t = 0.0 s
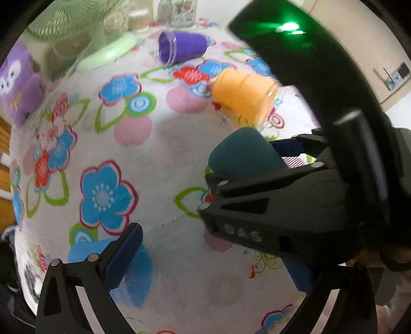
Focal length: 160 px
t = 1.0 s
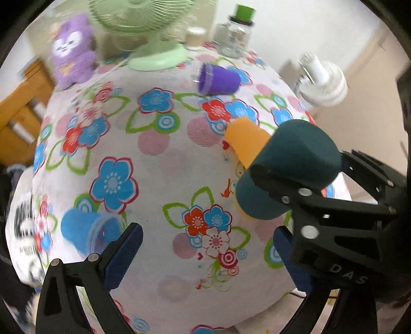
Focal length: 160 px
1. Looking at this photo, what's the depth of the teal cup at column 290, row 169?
0.092 m
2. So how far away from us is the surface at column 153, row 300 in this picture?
0.168 m
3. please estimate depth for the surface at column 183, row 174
0.237 m
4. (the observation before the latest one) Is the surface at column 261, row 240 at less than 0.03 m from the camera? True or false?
false
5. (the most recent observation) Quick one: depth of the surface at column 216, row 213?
0.226 m
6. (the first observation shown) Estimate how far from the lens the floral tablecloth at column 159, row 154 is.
0.181 m
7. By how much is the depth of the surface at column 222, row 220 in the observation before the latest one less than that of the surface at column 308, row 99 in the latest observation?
0.508 m
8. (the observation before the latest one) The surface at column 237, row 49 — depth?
0.271 m
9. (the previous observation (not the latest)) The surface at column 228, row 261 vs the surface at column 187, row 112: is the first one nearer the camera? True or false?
true
